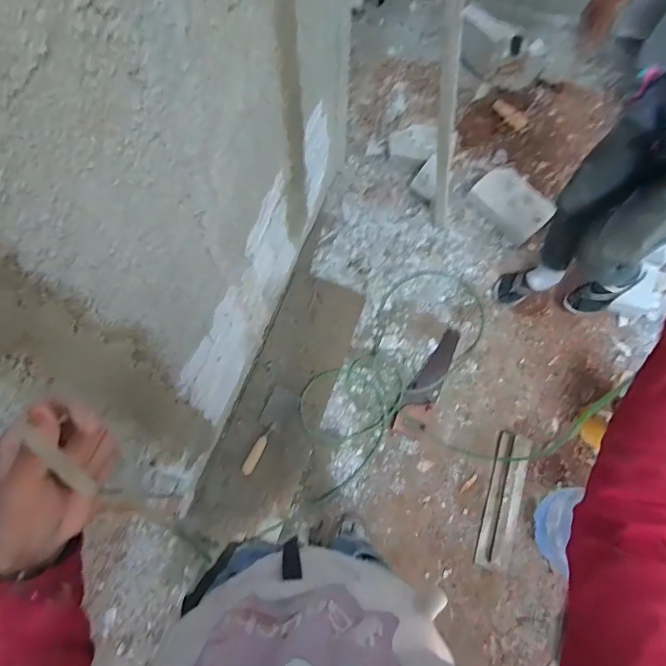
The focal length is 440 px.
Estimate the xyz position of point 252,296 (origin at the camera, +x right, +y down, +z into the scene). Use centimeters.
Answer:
(-24.4, -11.1, 135.4)

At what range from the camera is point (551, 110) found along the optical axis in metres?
2.05

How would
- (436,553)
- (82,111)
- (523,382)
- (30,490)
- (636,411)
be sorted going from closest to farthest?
(30,490)
(636,411)
(82,111)
(436,553)
(523,382)

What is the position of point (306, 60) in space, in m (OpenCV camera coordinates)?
(-0.069, -0.707, 1.151)

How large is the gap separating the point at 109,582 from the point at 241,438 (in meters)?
0.54

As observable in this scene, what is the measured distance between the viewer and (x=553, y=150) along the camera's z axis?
2.00 meters

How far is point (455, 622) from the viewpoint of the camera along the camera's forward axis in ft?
4.32

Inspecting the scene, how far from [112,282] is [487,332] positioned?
4.286 feet

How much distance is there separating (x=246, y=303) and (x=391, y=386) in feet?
1.93

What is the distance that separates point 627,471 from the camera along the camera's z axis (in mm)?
361

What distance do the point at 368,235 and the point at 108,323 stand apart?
1.27 meters

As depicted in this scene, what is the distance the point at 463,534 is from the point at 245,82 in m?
1.38

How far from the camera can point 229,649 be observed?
0.36 meters

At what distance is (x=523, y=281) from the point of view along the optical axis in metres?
1.70

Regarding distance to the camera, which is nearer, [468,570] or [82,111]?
[82,111]

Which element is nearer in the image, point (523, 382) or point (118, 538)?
point (118, 538)

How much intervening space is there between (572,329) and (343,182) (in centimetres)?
107.8

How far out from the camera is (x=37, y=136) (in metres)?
0.48

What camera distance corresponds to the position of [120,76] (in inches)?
22.20

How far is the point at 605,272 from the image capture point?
3.942 ft

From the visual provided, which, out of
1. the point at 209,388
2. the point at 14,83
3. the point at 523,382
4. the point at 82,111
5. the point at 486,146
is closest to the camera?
the point at 14,83

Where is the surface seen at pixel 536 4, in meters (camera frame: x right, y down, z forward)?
(0.997, -1.614, 2.179)

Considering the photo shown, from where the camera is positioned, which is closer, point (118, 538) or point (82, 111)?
point (82, 111)
